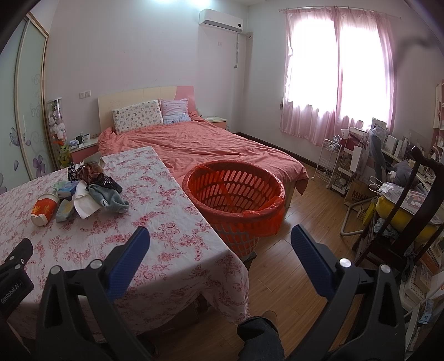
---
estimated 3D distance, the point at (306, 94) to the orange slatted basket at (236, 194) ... 7.6 feet
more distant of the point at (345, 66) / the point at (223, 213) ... the point at (345, 66)
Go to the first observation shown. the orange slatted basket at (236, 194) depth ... 2.0 feet
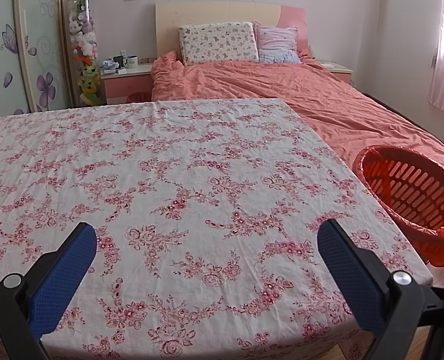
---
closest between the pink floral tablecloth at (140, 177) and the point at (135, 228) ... the point at (135, 228)
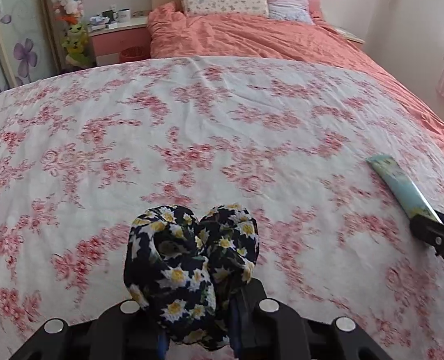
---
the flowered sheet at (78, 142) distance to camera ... 0.7 feet
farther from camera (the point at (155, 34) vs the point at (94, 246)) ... the point at (155, 34)
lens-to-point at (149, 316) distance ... 0.2 feet
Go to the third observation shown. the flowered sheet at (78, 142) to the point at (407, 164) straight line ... 1.1 feet
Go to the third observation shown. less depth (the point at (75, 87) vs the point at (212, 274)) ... the point at (212, 274)
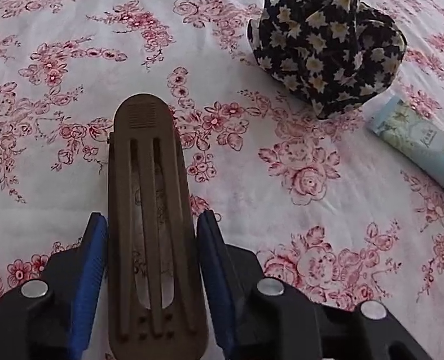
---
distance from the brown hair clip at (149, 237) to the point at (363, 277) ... 0.3 feet
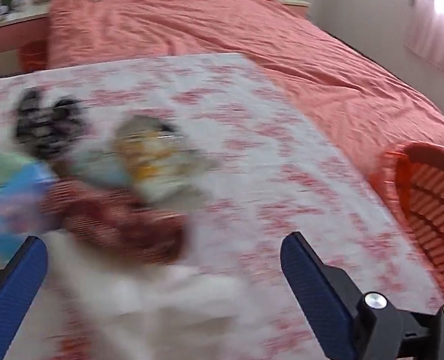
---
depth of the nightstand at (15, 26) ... 4.5 feet
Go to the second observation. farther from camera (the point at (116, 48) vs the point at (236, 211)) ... the point at (116, 48)
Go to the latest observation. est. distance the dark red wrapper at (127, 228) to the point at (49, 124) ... 0.5 feet
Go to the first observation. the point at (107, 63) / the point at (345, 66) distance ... 10.5 feet
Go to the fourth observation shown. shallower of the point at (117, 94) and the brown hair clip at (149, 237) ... the brown hair clip at (149, 237)
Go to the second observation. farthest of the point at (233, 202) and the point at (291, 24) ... the point at (291, 24)
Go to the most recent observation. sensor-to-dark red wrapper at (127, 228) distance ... 0.5 feet
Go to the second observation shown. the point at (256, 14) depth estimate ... 7.0 feet
